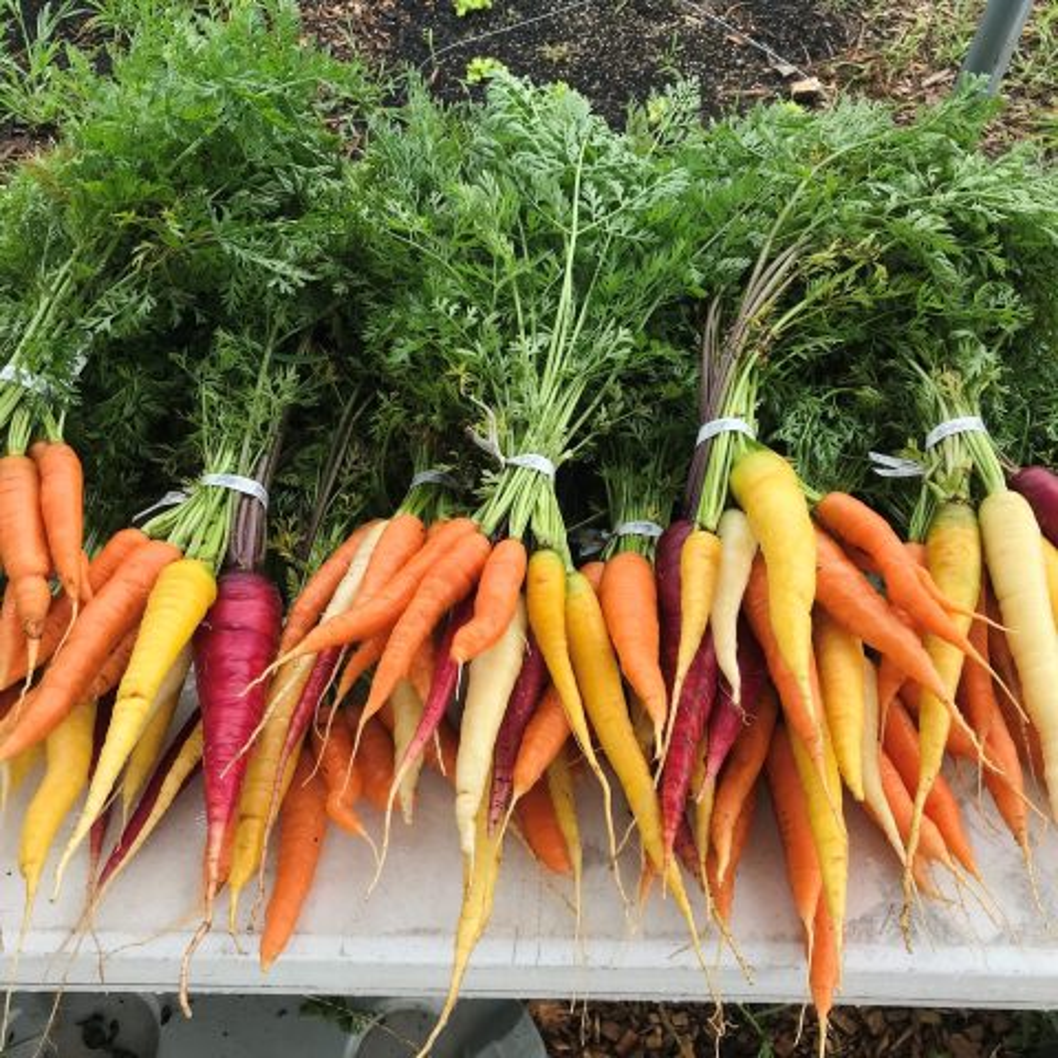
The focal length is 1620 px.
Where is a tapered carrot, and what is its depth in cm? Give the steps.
Location: (794, 832)
Endpoints: (776, 726), (810, 959)
Size in the image = sqrt((810 - 776)^2 + (959 - 726)^2) = 235 px
Actual size ≈ 10.9 cm
Depth = focal length * actual size / size in the image = 1620 * 10.9 / 235 = 75.1 cm
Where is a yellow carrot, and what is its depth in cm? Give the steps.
Location: (144, 677)
Endpoints: (56, 889), (197, 563)
Size in the image = sqrt((197 - 56)^2 + (889 - 563)^2) = 355 px
Actual size ≈ 16.4 cm
Depth = focal length * actual size / size in the image = 1620 * 16.4 / 355 = 74.8 cm
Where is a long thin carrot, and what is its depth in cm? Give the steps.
Location: (294, 858)
Endpoints: (267, 968), (311, 761)
Size in the image = sqrt((311 - 267)^2 + (968 - 761)^2) = 212 px
Actual size ≈ 9.8 cm
Depth = focal length * actual size / size in the image = 1620 * 9.8 / 212 = 74.9 cm
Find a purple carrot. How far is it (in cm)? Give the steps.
Location: (230, 697)
Endpoints: (208, 922), (247, 574)
Size in the image = sqrt((247 - 208)^2 + (922 - 574)^2) = 350 px
Actual size ≈ 16.5 cm
Depth = focal length * actual size / size in the image = 1620 * 16.5 / 350 = 76.4 cm
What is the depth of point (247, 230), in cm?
82.7
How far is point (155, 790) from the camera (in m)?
0.760
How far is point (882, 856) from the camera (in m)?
0.762
